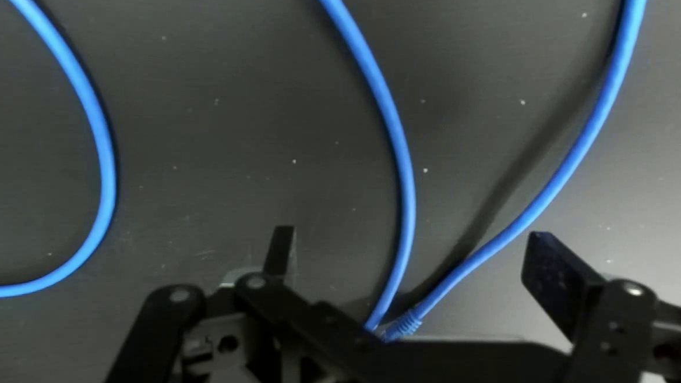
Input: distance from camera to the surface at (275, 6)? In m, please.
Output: 0.152 metres.
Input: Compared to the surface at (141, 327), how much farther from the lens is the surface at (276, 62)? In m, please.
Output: 0.068 metres.
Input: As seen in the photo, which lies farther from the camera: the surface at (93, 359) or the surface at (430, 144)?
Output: The surface at (93, 359).
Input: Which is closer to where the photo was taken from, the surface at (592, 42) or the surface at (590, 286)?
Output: The surface at (590, 286).
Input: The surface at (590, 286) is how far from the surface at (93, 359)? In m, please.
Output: 0.266 metres.
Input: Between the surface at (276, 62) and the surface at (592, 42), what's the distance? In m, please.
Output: 0.117 metres.
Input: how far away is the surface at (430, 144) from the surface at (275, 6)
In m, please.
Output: 0.081 metres.
